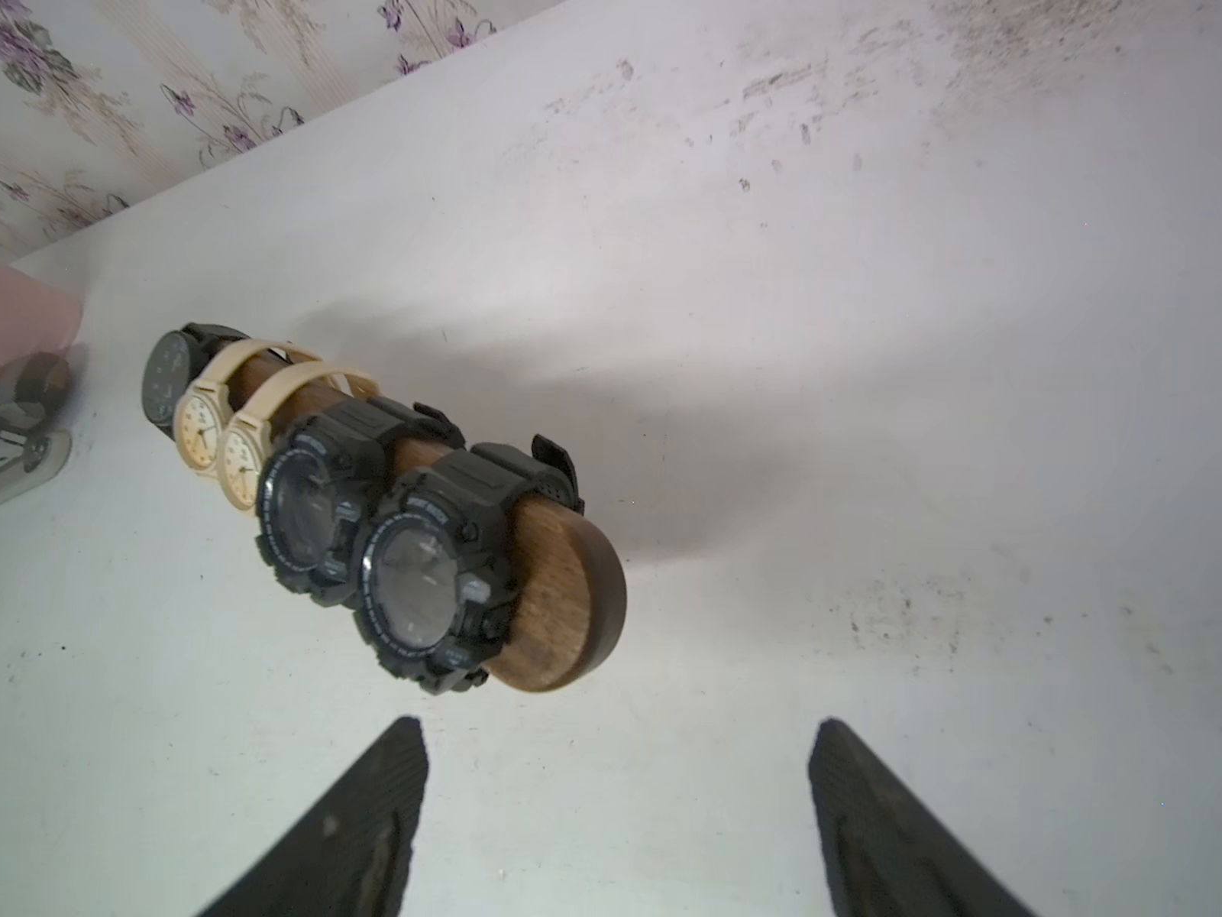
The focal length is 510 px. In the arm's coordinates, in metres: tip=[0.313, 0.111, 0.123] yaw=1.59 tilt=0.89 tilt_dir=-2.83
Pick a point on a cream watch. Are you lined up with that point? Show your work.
Cream watch: at (244, 447)
Spot straight below the gripper: (711, 709)
Offset right in the picture ≈ -0.158 m
Offset up in the picture ≈ 0.086 m
Picture right, in the arm's axes = (cos(yaw), sin(yaw)) = (cos(1.59), sin(1.59)) = (-0.019, 1.000)
Picture up, in the arm's axes = (-sin(yaw), cos(yaw)) = (-1.000, -0.019)
Move = offset right × picture right + offset up × picture up = -0.158 × (-0.019, 1.000) + 0.086 × (-1.000, -0.019) = (-0.083, -0.160) m
New position = tip + move = (0.313, 0.111) + (-0.083, -0.160) = (0.230, -0.049) m
Length of the move = √((-0.083)² + (-0.160)²) = 0.180 m
Lined up (within 0.02 m)? 0.180 ≥ 0.02, so no
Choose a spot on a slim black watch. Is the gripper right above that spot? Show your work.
Slim black watch: at (183, 351)
Spot straight below the gripper: (711, 709)
Offset right in the picture ≈ -0.211 m
Offset up in the picture ≈ 0.135 m
Picture right, in the arm's axes = (cos(yaw), sin(yaw)) = (cos(1.59), sin(1.59)) = (-0.019, 1.000)
Picture up, in the arm's axes = (-sin(yaw), cos(yaw)) = (-1.000, -0.019)
Move = offset right × picture right + offset up × picture up = -0.211 × (-0.019, 1.000) + 0.135 × (-1.000, -0.019) = (-0.131, -0.214) m
New position = tip + move = (0.313, 0.111) + (-0.131, -0.214) = (0.182, -0.103) m
Length of the move = √((-0.131)² + (-0.214)²) = 0.251 m
Lined up (within 0.02 m)? 0.251 ≥ 0.02, so no
